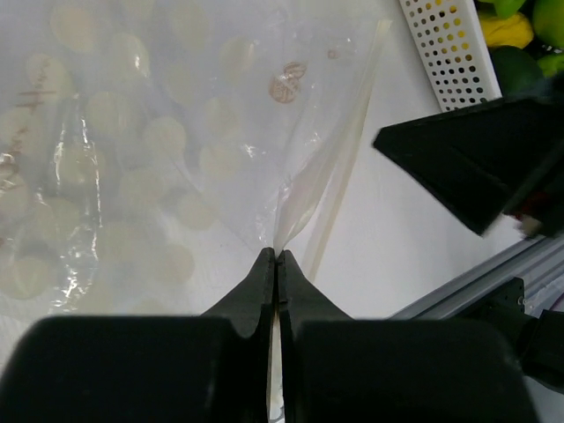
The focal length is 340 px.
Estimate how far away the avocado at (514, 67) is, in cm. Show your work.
Actual size ≈ 4.1 cm
Endpoints: (496, 73), (535, 61)
Size in the image = √((535 − 496)² + (73 − 61)²) = 41 px
Distance from the camera = focal length × actual size ÷ size in the image = 340 × 4.1 ÷ 41 = 34.0 cm
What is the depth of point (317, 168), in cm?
33.4
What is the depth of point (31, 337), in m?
0.03
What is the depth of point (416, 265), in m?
0.43
